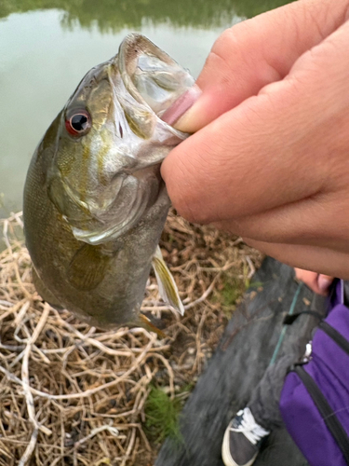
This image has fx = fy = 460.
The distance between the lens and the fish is 142mm.
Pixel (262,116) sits 108mm from the camera.
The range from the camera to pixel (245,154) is 112mm.
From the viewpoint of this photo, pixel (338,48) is 102mm away.
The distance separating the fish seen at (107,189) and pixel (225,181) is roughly 43mm.
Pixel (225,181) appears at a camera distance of 116mm.
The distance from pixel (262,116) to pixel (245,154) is 10mm.
